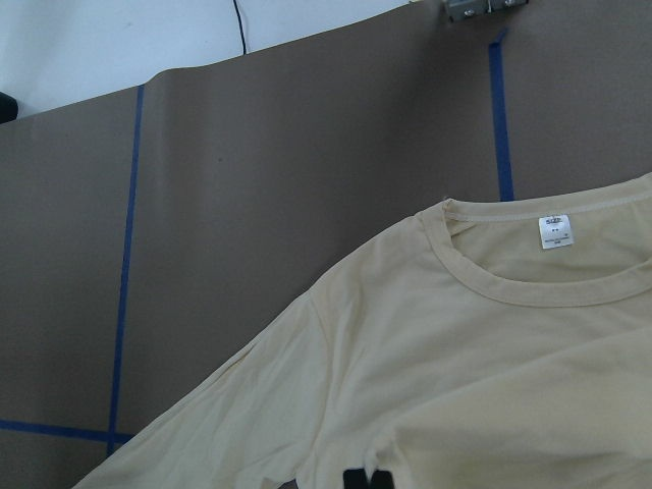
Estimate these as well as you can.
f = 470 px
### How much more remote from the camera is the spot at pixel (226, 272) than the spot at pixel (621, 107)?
11.5 centimeters.

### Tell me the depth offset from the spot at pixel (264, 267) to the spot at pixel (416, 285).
Just about -6.4 centimeters.

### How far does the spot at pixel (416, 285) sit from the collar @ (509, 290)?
I'd say 7.1 centimeters.

